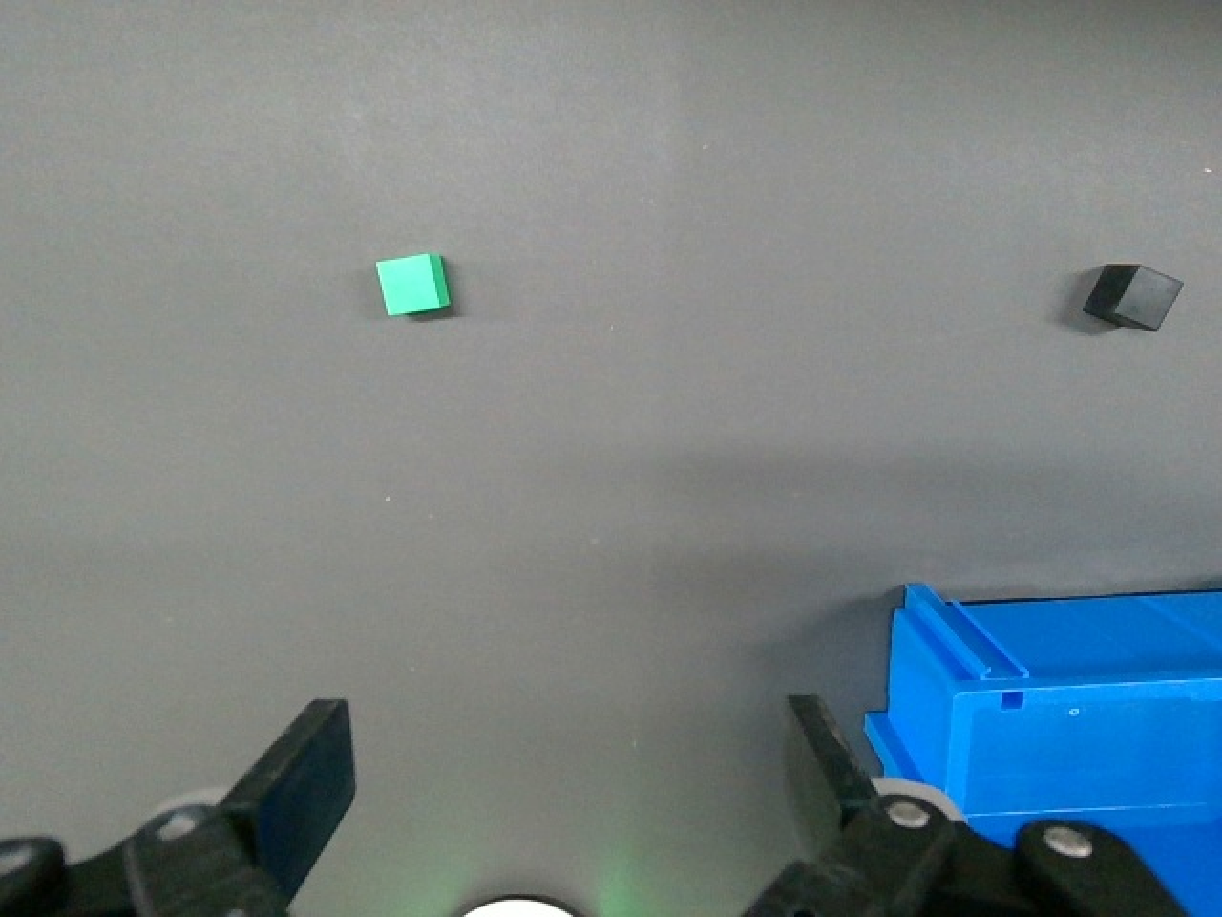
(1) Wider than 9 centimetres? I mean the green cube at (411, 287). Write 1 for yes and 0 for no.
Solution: 0
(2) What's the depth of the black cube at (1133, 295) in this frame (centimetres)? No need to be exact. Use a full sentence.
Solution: Seen from the camera, the black cube at (1133, 295) lies at a depth of 50 centimetres.
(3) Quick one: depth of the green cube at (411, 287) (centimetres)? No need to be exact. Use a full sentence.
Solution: The range from the camera to the green cube at (411, 287) is 49 centimetres.
